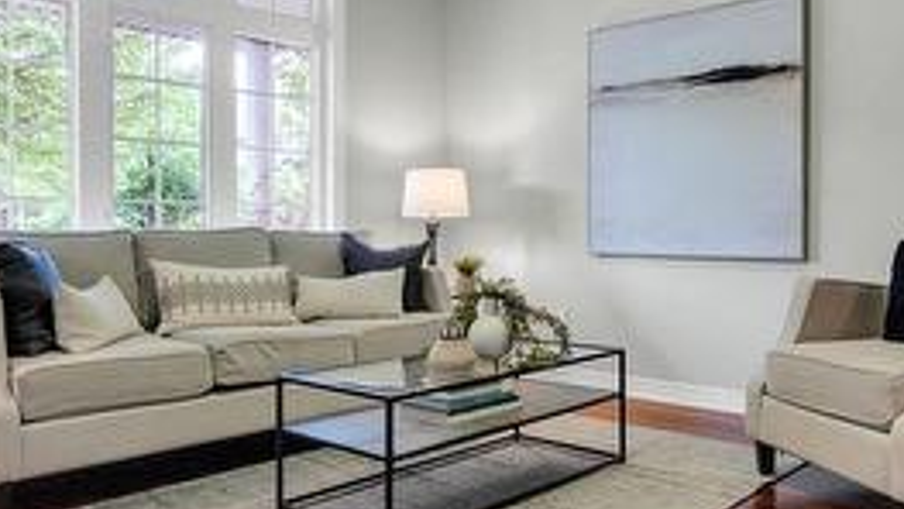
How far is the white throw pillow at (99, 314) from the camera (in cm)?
300.0
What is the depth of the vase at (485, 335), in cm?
285.5
